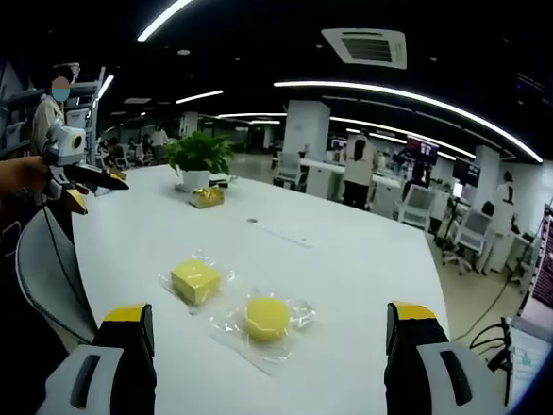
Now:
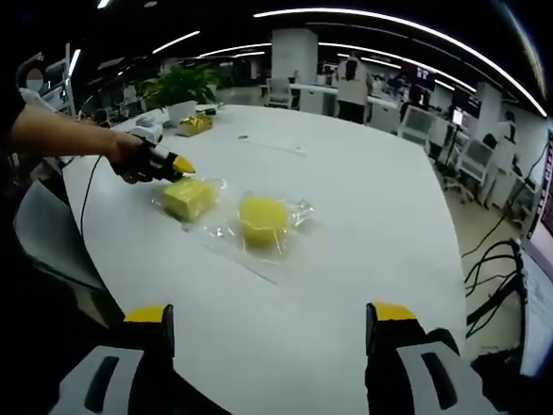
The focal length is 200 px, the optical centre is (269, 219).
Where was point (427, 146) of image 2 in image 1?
[427, 222]
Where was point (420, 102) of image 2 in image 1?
[422, 178]
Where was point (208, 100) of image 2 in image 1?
[222, 172]
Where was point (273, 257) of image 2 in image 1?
[273, 355]
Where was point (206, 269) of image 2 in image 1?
[210, 357]
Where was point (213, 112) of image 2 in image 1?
[225, 185]
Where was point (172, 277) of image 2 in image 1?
[176, 358]
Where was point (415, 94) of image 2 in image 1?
[418, 172]
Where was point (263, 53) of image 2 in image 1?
[278, 122]
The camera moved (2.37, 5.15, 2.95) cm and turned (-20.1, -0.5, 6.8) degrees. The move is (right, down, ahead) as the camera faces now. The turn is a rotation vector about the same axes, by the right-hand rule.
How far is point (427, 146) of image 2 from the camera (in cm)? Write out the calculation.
In image 1: (427, 222)
Lens distortion: too large to triangulate
Depth: about 183.1 cm
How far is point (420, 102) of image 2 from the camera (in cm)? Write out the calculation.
In image 1: (422, 178)
Lens distortion: too large to triangulate
Depth: about 165.8 cm
